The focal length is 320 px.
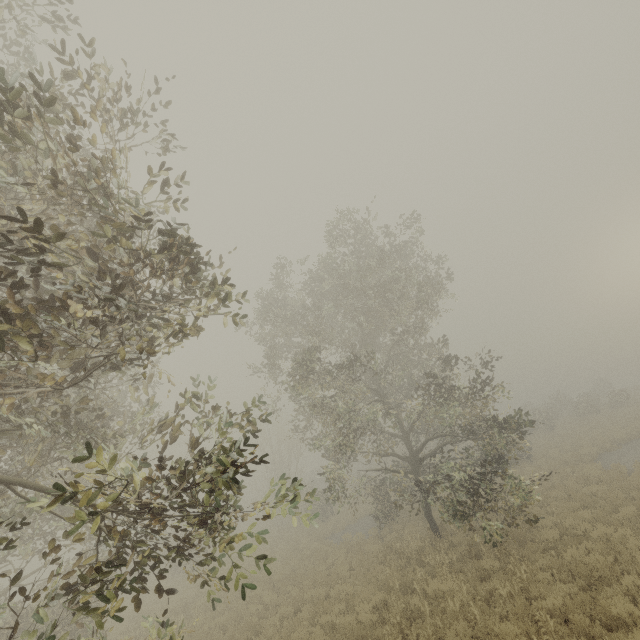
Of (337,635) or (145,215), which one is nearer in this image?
(145,215)

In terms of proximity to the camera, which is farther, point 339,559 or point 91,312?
point 339,559

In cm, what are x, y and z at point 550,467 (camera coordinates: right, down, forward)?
(1372, 878, 1905)

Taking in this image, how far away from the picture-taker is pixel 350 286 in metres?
15.0

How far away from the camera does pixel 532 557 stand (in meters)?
10.3

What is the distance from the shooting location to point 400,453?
3094cm

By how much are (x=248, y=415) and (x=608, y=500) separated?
14188 mm

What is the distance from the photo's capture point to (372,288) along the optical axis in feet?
48.0

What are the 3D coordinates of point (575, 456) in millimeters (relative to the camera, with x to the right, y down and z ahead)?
(15158, 8098, 18984)

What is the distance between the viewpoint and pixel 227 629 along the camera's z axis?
41.6 ft

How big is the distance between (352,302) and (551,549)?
444 inches

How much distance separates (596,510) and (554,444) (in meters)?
15.3

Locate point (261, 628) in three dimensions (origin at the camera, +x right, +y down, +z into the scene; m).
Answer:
(-2.12, 11.15, 11.57)

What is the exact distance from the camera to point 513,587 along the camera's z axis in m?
8.60

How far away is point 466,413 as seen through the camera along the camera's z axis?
12.0m

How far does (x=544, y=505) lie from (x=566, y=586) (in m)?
7.25

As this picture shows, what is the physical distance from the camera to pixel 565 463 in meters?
19.1

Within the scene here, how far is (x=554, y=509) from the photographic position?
1310cm

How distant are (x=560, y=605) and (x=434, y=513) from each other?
415 inches

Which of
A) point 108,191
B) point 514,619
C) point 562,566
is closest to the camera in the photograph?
point 108,191

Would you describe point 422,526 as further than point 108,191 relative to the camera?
Yes

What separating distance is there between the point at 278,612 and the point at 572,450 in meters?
20.8

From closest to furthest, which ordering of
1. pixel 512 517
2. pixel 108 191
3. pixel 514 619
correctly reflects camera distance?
pixel 108 191 → pixel 514 619 → pixel 512 517
